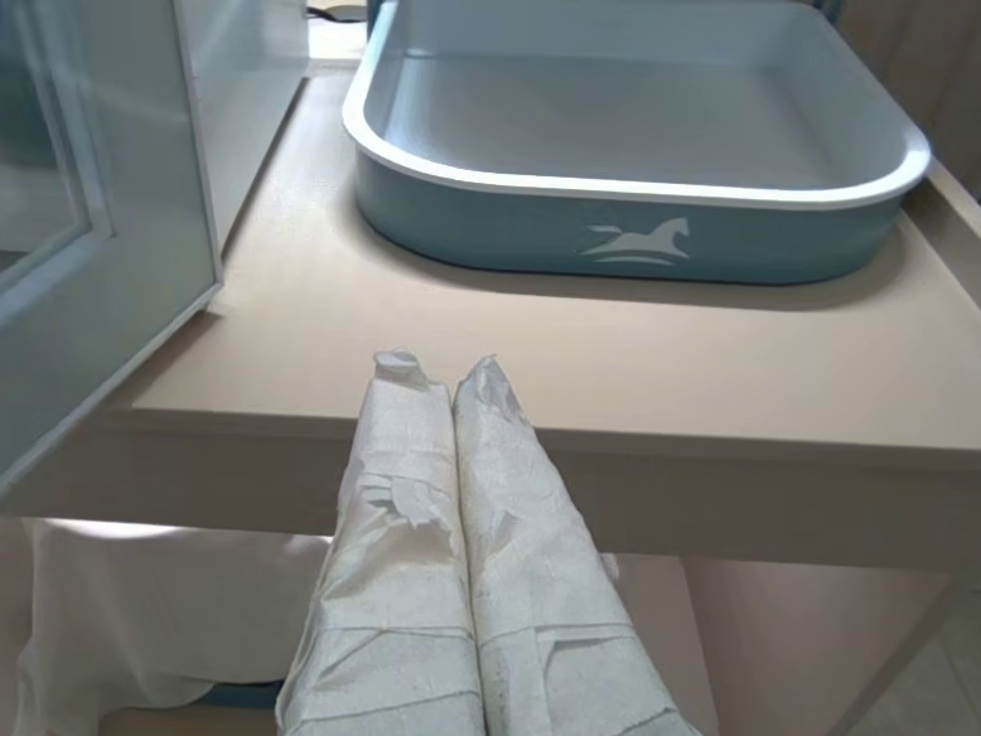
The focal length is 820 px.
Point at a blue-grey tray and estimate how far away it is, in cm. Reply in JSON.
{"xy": [641, 151], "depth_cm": 59.5}
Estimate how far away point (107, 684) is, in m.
0.782
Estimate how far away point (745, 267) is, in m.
0.470
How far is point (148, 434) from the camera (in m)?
0.416
